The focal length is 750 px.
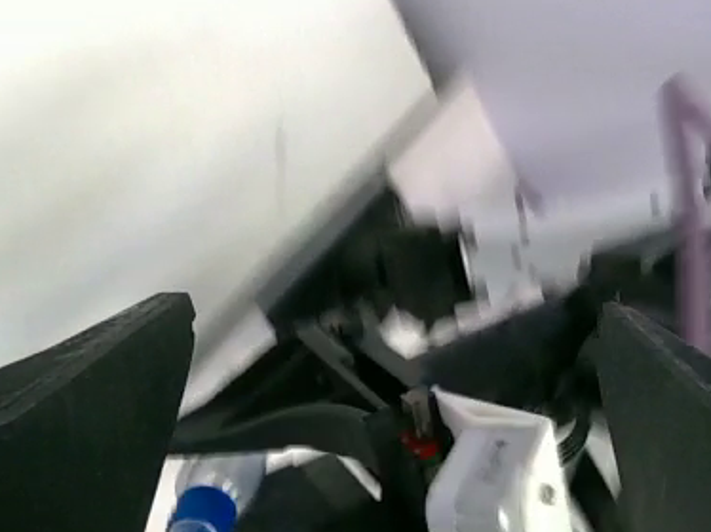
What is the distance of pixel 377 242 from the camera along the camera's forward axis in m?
0.61

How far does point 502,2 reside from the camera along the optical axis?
0.74m

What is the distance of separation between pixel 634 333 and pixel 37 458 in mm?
88

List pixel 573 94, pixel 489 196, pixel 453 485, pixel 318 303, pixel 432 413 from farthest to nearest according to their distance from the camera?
pixel 489 196 > pixel 573 94 > pixel 318 303 > pixel 432 413 > pixel 453 485

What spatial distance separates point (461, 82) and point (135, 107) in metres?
0.40

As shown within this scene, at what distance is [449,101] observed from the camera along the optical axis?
2.665 feet

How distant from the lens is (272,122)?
644 millimetres

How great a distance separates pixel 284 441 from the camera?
282mm

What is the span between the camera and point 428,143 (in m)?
0.78

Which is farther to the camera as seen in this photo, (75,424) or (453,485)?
(453,485)

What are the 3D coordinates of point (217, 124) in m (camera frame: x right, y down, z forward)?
(-0.109, -0.114, 0.604)

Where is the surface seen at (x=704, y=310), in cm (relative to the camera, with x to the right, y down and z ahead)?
(13.4, 1.7, 27.7)

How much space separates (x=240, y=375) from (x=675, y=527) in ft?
0.80

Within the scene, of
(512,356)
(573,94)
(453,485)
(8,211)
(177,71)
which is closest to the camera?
(453,485)

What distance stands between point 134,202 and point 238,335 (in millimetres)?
133

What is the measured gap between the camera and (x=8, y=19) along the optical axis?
0.49 metres

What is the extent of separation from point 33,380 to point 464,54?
77.1 centimetres

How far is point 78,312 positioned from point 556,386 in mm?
345

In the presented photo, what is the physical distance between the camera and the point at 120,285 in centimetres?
54.2

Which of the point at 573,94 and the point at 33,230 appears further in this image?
the point at 573,94

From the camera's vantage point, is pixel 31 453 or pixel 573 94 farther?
pixel 573 94

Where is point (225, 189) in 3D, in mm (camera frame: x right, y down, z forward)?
(-103, -62, 607)

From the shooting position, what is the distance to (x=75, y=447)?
0.10m
